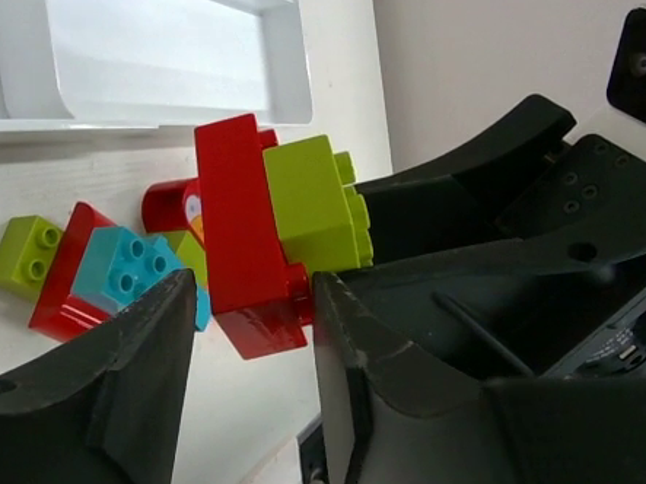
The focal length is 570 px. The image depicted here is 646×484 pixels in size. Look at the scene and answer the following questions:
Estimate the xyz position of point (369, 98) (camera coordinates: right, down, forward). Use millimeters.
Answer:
(57, -177, 702)

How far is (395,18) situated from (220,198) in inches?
27.33

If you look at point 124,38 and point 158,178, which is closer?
point 124,38

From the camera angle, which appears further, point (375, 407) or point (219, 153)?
point (219, 153)

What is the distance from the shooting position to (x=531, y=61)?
2.350ft

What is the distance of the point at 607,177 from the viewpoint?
0.21 meters

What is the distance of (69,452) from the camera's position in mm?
60

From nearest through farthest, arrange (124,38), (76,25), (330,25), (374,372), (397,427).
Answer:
(397,427)
(374,372)
(76,25)
(124,38)
(330,25)

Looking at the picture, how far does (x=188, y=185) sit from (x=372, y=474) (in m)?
0.28

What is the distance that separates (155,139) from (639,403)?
0.34 m

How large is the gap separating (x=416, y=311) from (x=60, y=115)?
0.17 m

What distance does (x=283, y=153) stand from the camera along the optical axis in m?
0.16

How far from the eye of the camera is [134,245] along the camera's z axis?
245 mm

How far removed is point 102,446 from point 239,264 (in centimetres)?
8.0

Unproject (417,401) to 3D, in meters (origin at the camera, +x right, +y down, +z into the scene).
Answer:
(0.011, 0.019, 0.070)

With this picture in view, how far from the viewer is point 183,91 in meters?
0.37

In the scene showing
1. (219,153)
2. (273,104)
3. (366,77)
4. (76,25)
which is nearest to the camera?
(219,153)

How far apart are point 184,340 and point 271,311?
25 millimetres

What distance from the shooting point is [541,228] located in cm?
21.8

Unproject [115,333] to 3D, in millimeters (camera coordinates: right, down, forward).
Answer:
(-36, 16, 97)

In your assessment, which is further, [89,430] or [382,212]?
[382,212]

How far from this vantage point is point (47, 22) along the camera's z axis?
226mm

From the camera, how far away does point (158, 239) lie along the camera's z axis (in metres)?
0.26
